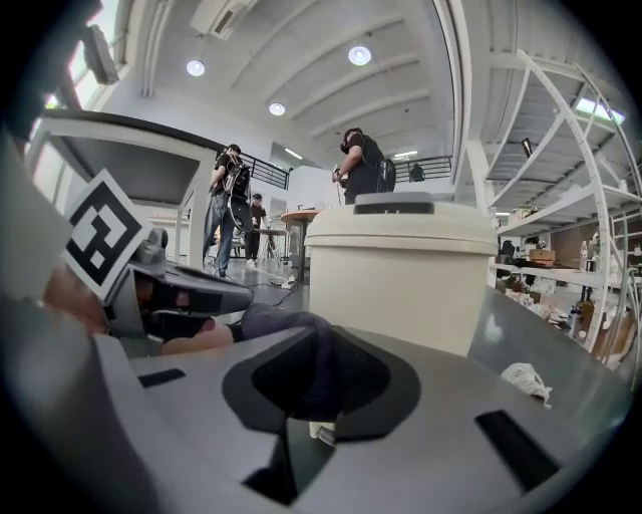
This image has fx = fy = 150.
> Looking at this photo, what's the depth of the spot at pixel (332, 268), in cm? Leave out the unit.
14.5
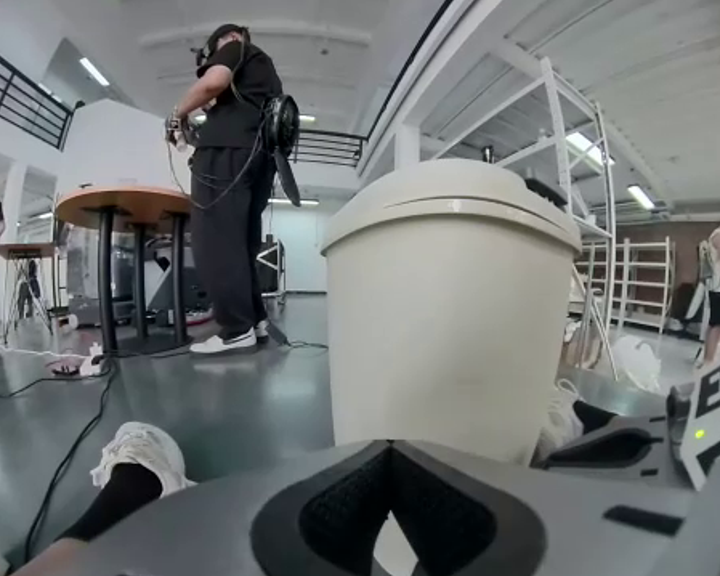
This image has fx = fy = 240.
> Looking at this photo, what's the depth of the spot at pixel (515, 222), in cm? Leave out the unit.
12.4
